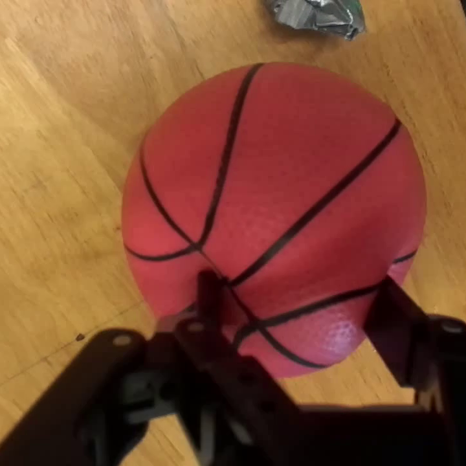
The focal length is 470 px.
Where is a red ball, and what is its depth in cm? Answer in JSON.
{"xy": [273, 195], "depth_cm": 14.0}
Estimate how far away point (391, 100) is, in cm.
28.0
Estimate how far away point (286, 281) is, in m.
0.144
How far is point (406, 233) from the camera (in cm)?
15.3
